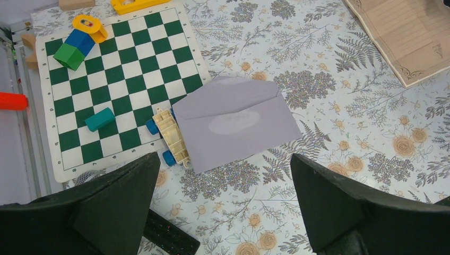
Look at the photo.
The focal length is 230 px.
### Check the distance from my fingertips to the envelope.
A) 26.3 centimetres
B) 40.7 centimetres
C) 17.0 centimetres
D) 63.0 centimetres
A) 26.3 centimetres

